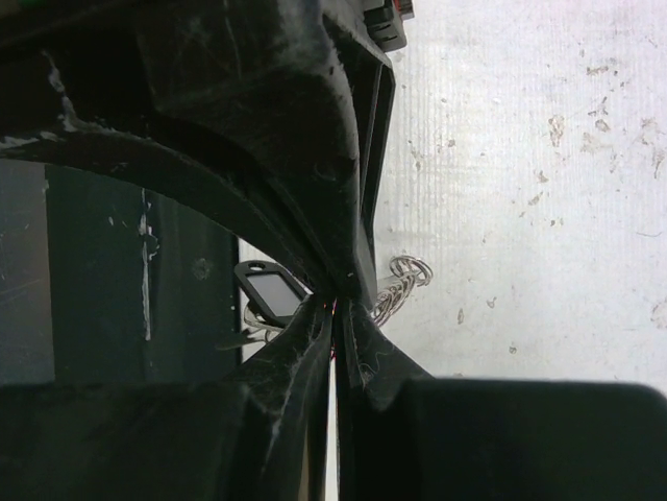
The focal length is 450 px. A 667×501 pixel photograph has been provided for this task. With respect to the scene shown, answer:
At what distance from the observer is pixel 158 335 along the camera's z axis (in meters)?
0.328

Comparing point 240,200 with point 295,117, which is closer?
point 295,117

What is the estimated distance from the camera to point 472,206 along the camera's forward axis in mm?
317

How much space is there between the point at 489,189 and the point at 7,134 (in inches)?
11.78

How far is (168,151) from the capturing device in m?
0.079

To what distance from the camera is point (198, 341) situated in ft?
1.074

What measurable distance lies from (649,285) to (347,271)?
29.0cm

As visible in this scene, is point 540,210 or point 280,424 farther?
point 540,210

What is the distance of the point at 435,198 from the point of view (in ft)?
1.043

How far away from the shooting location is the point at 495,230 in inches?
12.50

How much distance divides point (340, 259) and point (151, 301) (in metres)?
0.245

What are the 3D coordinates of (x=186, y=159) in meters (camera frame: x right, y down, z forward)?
(-0.027, -0.017, 0.083)

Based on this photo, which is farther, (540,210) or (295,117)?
(540,210)

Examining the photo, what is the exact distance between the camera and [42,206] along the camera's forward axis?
12.84 inches

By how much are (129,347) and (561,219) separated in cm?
32.2

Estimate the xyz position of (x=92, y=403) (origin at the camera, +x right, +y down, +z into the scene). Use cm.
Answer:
(-1.8, 1.1, 3.4)

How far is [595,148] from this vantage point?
12.32 inches

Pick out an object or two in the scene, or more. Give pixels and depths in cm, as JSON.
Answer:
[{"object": "black tag", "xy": [270, 289], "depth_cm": 17.3}]
